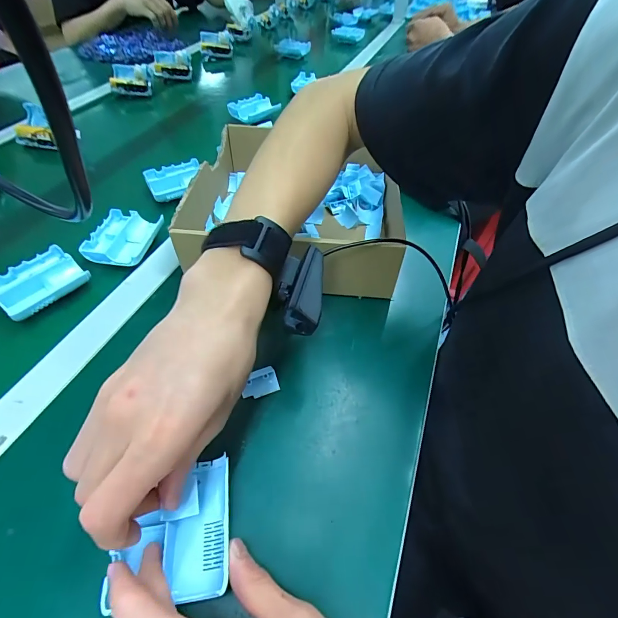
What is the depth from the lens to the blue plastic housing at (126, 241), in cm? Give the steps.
Edge pixels: (79, 251), (163, 216)
Actual span across the view: about 10.9 cm
Span in pixels = sqrt((163 - 79)^2 + (251 - 216)^2) = 91 px
Focal length: about 360 px
Distance = focal length * actual span / span in pixels = 360 * 10.9 / 91 = 43.1 cm
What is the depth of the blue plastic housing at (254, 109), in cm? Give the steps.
Edge pixels: (233, 118), (279, 103)
Actual span across the view: about 9.3 cm
Span in pixels = sqrt((279 - 233)^2 + (118 - 103)^2) = 48 px
Distance = focal length * actual span / span in pixels = 360 * 9.3 / 48 = 69.8 cm
